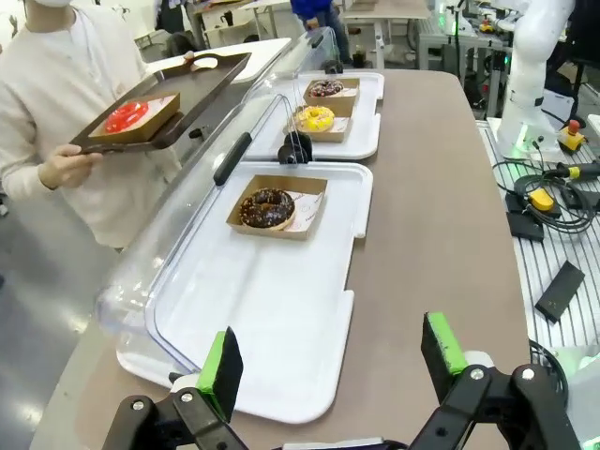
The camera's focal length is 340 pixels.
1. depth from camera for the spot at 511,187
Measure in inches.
30.1 inches
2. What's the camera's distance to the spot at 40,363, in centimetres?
133.3 centimetres
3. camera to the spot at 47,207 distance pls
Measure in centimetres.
234.6 centimetres
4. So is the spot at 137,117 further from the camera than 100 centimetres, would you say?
no
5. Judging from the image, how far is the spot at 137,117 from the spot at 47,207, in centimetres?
264.9 centimetres
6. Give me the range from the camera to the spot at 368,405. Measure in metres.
0.352 metres
